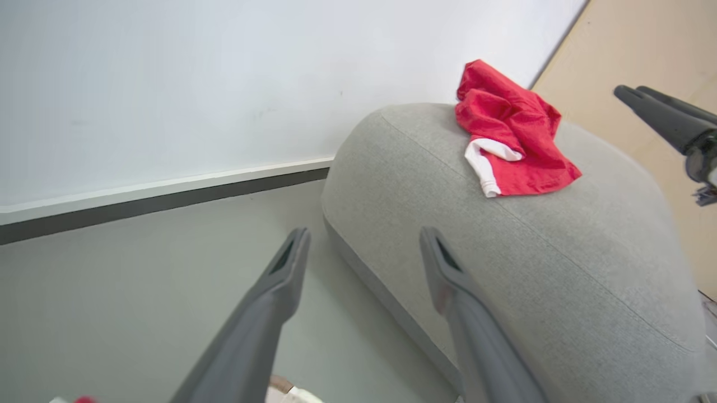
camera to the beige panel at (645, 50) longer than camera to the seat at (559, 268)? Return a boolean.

true

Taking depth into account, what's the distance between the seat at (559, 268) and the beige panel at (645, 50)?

132.3 cm

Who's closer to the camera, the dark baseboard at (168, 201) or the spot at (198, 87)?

the spot at (198, 87)

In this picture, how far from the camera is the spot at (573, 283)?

28.7 cm

